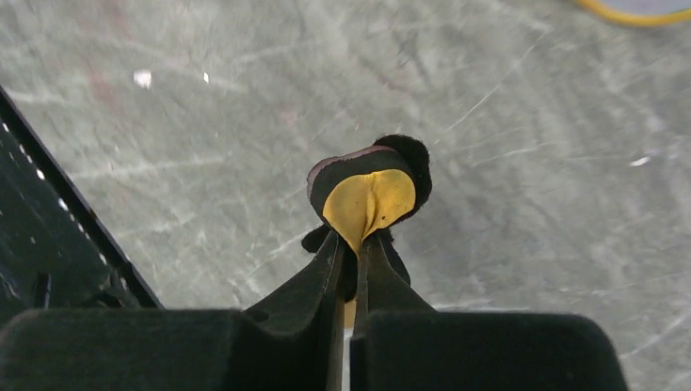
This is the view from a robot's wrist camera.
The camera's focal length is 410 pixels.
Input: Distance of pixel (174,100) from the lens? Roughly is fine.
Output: 9 in
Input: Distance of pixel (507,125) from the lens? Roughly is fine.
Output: 8 in
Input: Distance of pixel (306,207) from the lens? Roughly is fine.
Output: 9 in
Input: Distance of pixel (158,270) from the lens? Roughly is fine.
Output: 10 in
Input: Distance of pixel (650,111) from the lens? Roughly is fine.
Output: 8 in
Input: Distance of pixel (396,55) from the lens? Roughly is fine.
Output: 8 in
